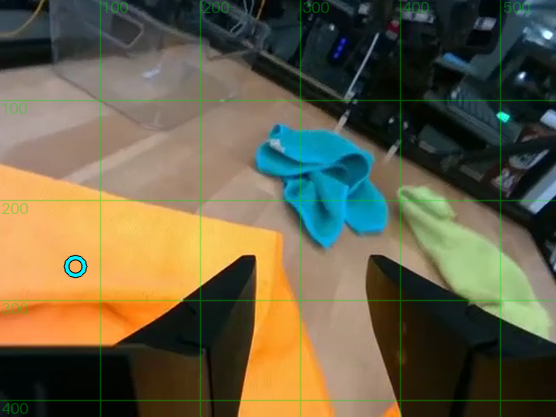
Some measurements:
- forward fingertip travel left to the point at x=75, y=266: 106 mm
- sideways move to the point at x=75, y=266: left: 133 mm
